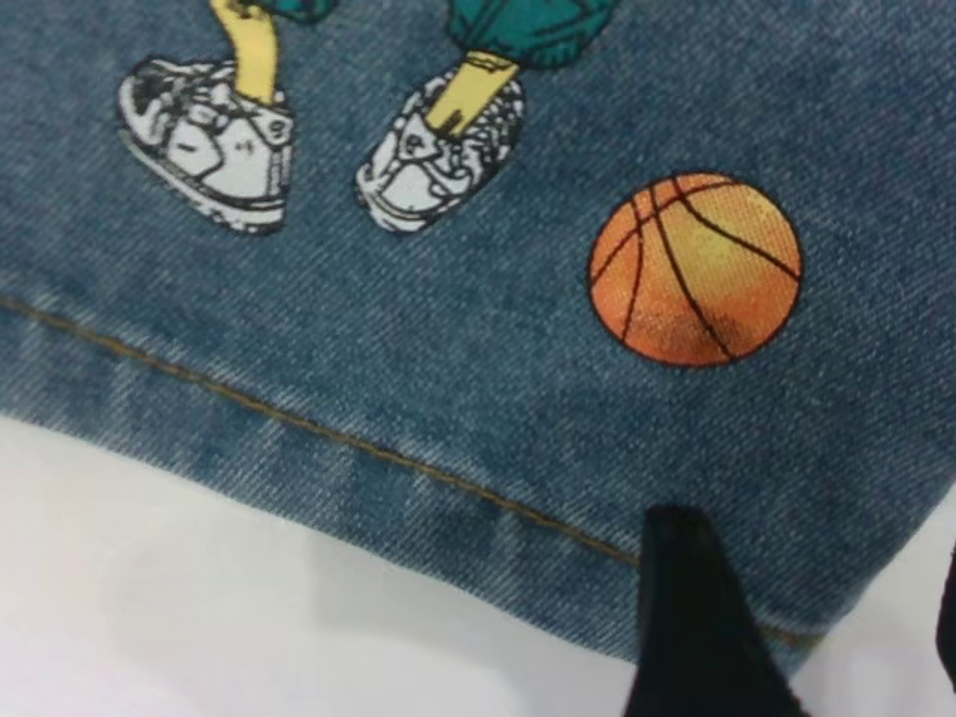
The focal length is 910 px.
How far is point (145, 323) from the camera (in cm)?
13.8
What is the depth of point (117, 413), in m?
0.141
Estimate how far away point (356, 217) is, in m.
0.132
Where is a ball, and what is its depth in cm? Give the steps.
Position in the image: (695, 260)
Endpoints: (590, 270), (801, 270)
Span in the image = 801 - 590 = 211 px
Actual span ≈ 2.9 cm
Distance = focal length × actual span / span in the image = 910 × 2.9 / 211 = 12.5 cm
